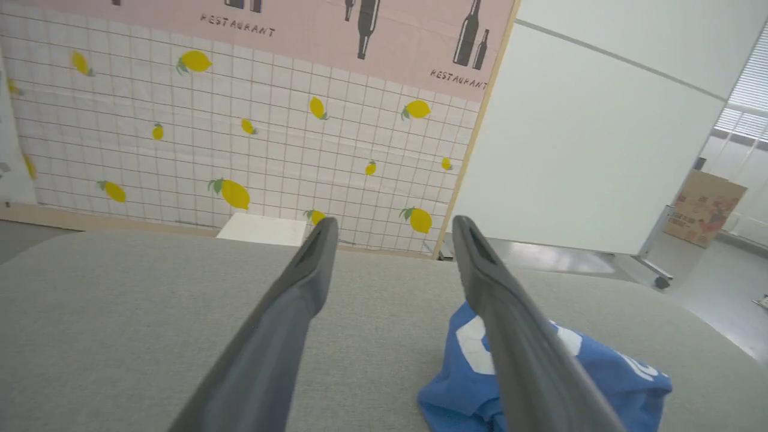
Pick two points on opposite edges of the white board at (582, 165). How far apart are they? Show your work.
True size: about 77.9 cm
Opposite edges: (555, 244), (620, 61)
Size in pixels = sqrt((620 - 555)^2 + (244 - 61)^2) = 194 px
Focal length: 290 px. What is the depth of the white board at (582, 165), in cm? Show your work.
Distance = focal length * true size / size in pixels = 290 * 77.9 / 194 = 116.4 cm
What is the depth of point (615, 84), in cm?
106.9
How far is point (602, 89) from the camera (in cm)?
107.1
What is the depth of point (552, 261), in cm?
138.5
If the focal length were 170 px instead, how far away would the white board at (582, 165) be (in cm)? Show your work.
Distance = focal length * true size / size in pixels = 170 * 77.9 / 194 = 68.3 cm
